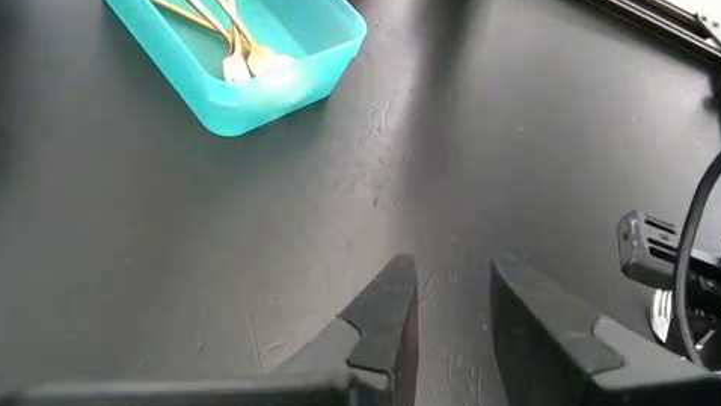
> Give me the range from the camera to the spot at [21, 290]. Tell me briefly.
Roughly 0.274m.
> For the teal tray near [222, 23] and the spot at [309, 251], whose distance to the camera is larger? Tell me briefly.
The teal tray near [222, 23] is further.
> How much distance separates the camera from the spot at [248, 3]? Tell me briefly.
Its depth is about 0.419m.
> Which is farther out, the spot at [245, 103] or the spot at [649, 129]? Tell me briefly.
The spot at [649, 129] is further away.
